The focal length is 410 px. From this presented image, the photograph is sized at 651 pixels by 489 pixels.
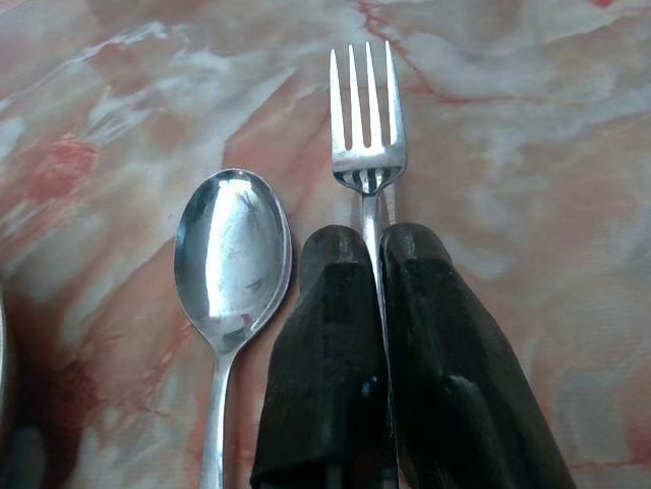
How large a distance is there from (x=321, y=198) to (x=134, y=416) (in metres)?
0.088

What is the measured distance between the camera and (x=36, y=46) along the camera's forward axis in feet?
0.886

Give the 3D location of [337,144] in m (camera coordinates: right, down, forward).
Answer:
(0.004, -0.032, 0.133)

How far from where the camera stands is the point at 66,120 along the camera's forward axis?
21.3cm

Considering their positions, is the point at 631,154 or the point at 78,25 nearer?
the point at 631,154

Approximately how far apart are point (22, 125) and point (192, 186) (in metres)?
0.133

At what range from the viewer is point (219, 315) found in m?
0.115

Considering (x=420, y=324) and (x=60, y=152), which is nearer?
(x=420, y=324)

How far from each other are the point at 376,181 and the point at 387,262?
0.144 ft

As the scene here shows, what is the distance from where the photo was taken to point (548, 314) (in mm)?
107

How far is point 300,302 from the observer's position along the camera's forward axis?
0.259 feet

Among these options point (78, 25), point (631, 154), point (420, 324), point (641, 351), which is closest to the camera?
point (420, 324)

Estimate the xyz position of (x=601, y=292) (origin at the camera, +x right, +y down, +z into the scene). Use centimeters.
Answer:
(7.3, 1.4, 10.7)

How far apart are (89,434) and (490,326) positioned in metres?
0.117

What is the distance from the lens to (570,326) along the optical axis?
0.104 metres

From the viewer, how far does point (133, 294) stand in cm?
14.1

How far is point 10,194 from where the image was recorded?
7.49 inches

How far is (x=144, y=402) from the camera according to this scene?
0.392 ft

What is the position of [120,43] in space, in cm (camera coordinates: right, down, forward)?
(-12.2, -11.8, 24.1)

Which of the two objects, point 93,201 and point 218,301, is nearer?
point 218,301

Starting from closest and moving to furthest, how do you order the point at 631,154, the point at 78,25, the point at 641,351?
1. the point at 641,351
2. the point at 631,154
3. the point at 78,25

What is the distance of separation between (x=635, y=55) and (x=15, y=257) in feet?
0.822

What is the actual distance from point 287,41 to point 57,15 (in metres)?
0.201
